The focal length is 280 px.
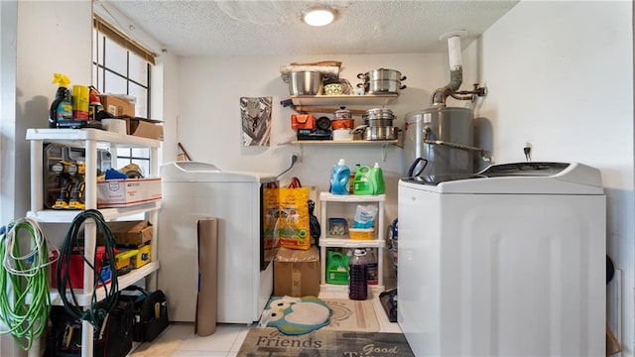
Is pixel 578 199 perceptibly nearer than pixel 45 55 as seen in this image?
Yes

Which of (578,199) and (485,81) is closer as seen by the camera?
(578,199)

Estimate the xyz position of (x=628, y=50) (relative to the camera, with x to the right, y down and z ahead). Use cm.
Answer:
(128, -53, 116)

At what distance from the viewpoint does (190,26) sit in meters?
2.21

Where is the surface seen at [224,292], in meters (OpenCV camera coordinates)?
(-0.60, 0.73, 1.83)

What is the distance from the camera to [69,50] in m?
1.58

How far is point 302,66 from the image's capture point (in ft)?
8.05

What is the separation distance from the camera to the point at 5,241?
122cm

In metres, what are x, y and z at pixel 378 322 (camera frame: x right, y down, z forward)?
(0.41, 0.97, 1.90)

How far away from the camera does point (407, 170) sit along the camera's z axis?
7.99 ft

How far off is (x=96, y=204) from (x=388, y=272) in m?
2.31

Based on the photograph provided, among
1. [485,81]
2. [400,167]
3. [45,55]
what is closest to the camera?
[45,55]

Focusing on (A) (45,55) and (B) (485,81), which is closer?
(A) (45,55)

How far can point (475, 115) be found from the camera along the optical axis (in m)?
2.41

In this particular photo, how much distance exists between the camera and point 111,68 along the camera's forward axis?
7.15ft

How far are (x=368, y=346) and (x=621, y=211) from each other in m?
1.36

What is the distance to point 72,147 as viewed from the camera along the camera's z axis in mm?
1482

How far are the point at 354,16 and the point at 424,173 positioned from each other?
4.23ft

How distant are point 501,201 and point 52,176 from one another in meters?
2.04

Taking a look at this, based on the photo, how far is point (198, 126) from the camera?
2.86 meters

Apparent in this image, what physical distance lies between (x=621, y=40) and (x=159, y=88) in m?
3.07

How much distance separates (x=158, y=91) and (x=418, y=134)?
233cm

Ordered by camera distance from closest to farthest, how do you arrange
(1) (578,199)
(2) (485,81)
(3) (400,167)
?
1. (1) (578,199)
2. (2) (485,81)
3. (3) (400,167)
